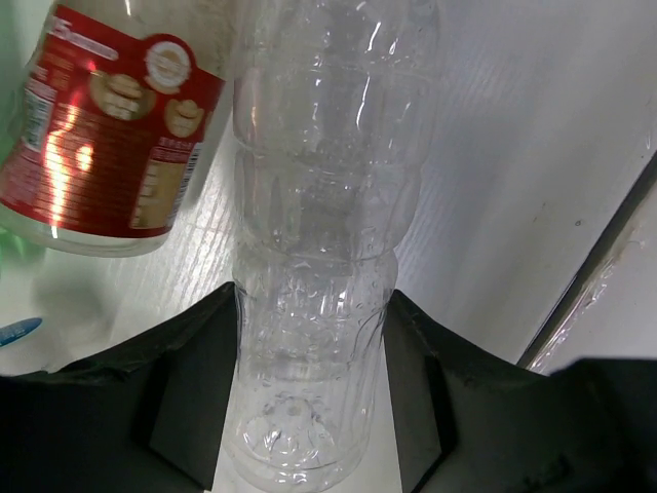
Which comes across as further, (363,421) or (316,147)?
(363,421)

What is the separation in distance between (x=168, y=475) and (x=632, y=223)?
20.5 centimetres

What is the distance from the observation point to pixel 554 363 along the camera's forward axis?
20.4cm

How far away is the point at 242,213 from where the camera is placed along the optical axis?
0.166 metres

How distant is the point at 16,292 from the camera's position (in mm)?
174

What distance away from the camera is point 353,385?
0.180m

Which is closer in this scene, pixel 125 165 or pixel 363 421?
pixel 125 165

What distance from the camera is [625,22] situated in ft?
0.498

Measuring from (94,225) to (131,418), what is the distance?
66 mm

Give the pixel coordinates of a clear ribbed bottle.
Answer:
(329, 154)

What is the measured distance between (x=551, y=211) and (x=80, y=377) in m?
0.182

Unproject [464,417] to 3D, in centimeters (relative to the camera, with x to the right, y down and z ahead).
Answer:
(2.0, 2.4, 5.8)

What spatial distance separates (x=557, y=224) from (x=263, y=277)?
131 mm

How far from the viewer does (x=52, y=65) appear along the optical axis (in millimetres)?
99

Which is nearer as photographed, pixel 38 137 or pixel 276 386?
pixel 38 137

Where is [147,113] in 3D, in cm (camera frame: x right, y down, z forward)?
(-4.8, -3.6, 10.6)

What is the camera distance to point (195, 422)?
99 millimetres

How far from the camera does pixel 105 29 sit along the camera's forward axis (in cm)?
9.8
